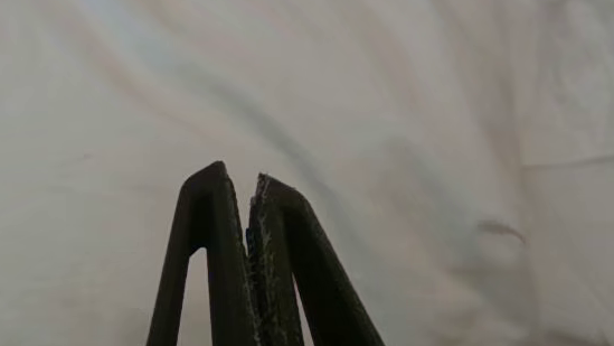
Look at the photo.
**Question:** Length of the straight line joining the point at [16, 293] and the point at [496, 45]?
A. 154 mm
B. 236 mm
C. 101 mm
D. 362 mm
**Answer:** B. 236 mm

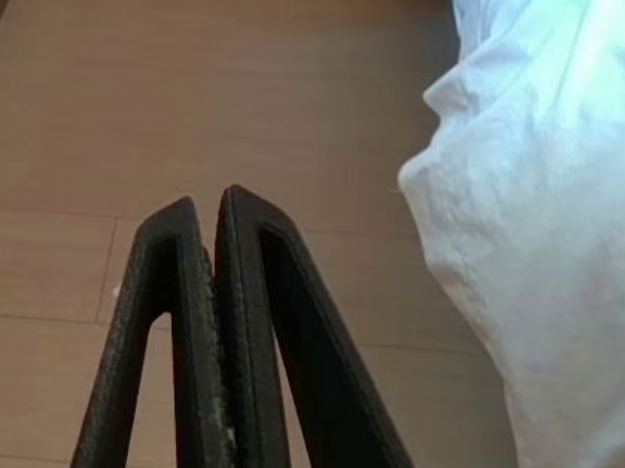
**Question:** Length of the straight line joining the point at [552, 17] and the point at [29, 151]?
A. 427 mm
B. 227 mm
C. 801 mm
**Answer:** C. 801 mm

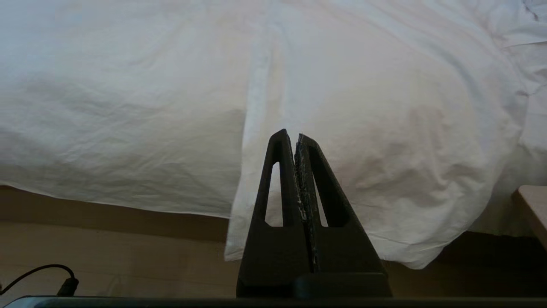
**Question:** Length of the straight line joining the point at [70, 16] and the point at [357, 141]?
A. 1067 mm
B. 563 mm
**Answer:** B. 563 mm

